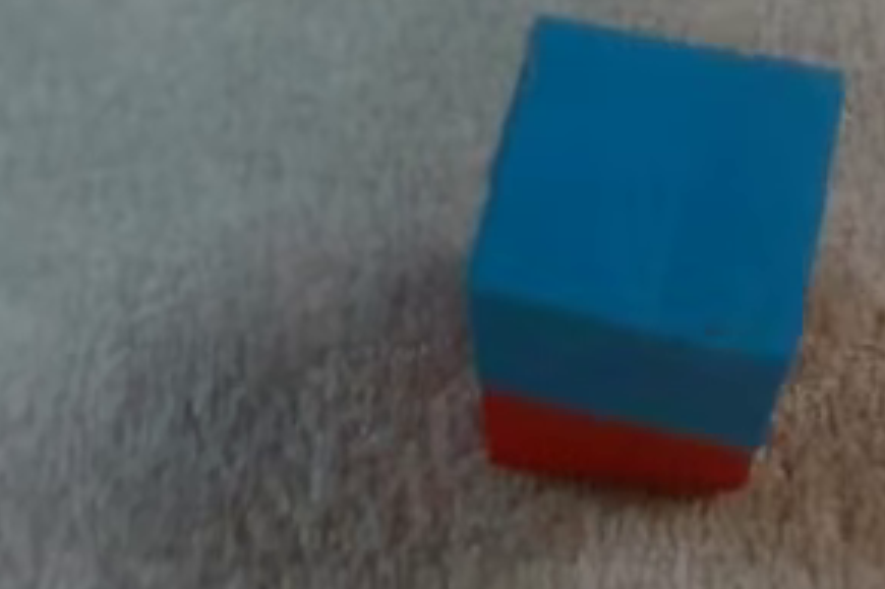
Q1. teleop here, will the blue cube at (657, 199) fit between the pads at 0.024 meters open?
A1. Nope.

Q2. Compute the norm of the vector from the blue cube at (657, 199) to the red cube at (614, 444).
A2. 0.054 meters.

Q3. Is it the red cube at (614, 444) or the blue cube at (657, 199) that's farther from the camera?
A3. The red cube.

